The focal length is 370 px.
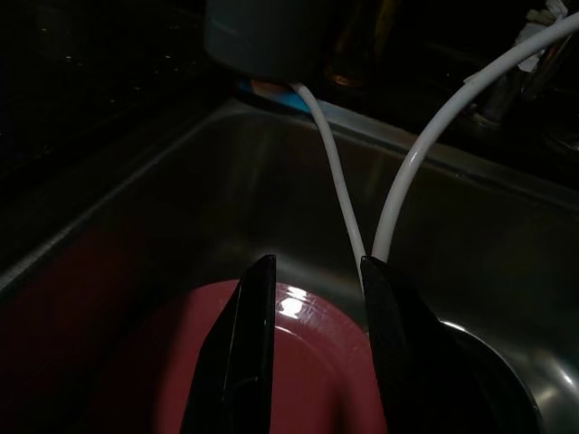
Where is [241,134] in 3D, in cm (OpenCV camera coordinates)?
(-4.5, -6.8, 34.5)

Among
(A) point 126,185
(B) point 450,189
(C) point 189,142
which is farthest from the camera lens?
(B) point 450,189

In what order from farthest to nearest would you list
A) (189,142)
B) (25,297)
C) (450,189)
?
(450,189) > (189,142) > (25,297)

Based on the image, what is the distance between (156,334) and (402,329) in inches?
9.57

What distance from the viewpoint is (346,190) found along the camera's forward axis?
0.35 m

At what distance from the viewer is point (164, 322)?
28.3 cm

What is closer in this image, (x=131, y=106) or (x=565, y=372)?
(x=131, y=106)

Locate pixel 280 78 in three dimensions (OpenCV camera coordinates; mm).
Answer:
(-8, -119, 340)

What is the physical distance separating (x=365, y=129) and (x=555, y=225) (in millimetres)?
206

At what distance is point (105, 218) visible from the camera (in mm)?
212

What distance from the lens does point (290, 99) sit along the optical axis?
35.8 centimetres

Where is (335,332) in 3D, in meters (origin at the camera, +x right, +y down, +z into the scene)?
(0.039, 0.106, 0.308)

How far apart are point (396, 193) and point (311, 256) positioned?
0.21m

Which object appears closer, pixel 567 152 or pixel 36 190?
pixel 36 190

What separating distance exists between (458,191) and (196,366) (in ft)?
1.13

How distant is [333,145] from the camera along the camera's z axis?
34.7cm

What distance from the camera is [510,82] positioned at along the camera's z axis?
35.4 centimetres

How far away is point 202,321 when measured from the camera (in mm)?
293

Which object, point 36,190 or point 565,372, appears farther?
point 565,372

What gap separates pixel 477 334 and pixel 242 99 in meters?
0.38

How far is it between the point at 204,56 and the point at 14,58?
150 millimetres

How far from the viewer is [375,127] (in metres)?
0.36

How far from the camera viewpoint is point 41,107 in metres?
0.21
